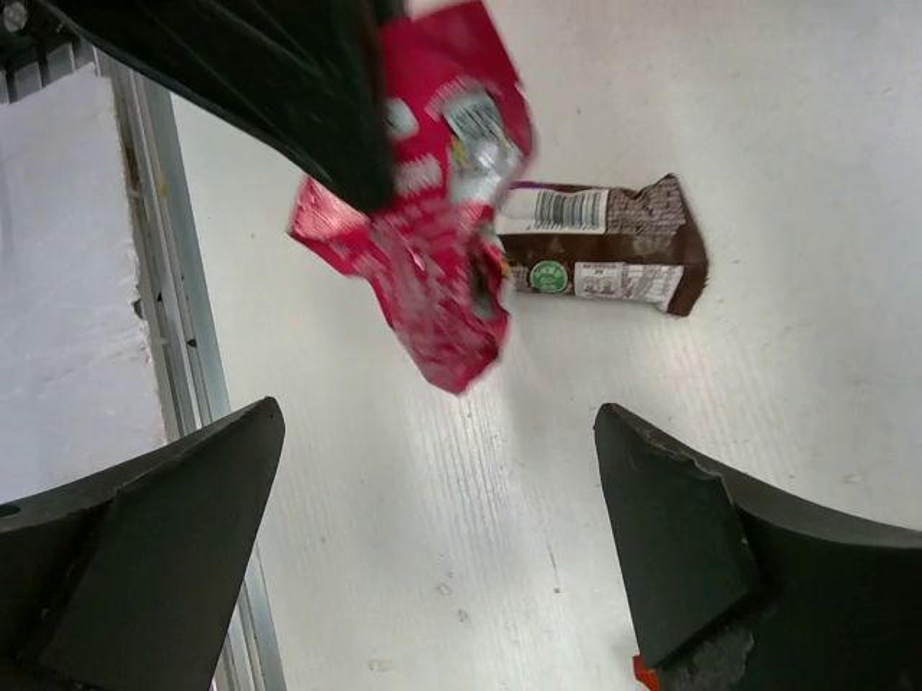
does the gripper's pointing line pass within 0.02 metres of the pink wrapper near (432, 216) Nope.
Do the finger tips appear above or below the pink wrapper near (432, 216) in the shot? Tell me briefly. In the shot, the finger tips are below the pink wrapper near (432, 216).
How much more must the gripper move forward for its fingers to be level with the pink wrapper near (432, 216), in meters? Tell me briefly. The axial distance from the jaws to the pink wrapper near (432, 216) is 0.028 metres.
